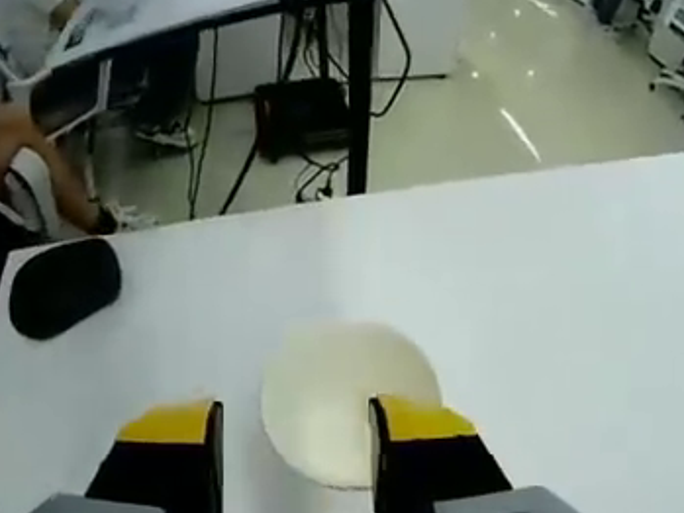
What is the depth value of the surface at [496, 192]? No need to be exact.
33 centimetres
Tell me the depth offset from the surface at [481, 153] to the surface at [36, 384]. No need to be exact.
-130 centimetres
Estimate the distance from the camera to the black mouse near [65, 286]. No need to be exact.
25 centimetres
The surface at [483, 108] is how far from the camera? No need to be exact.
170 centimetres
